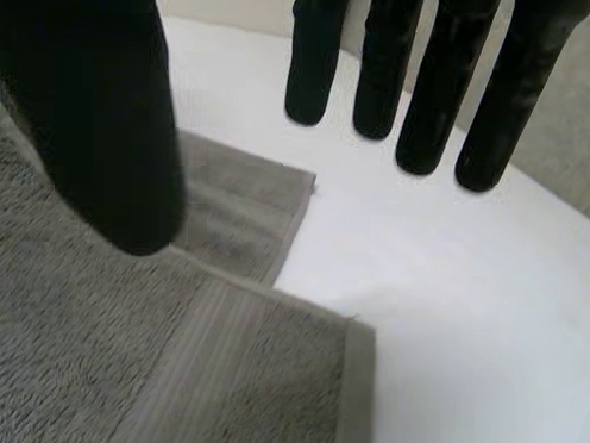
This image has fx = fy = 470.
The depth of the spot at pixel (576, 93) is 23.1in.
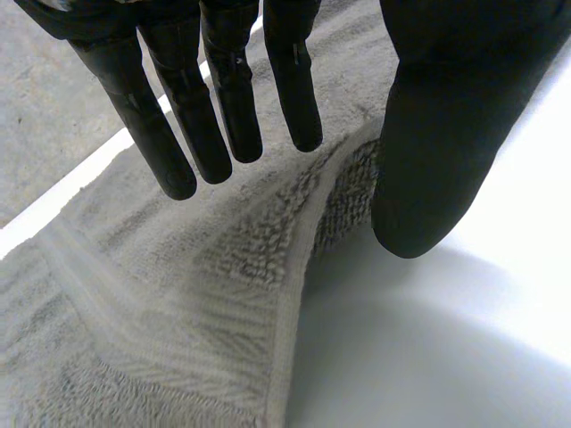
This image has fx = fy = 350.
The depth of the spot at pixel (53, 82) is 21.5in.
